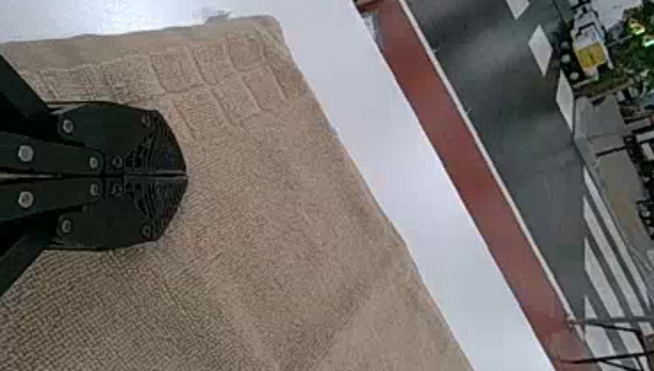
> The spot at (583, 279) is how far from the camera?
12.4 feet
> The textured towel at (272, 196) is how far from the camera?
0.8 feet
> The spot at (436, 217) is how far from the camera?
1.3 feet
> The spot at (578, 332) is how far from the camera?
10.4 feet
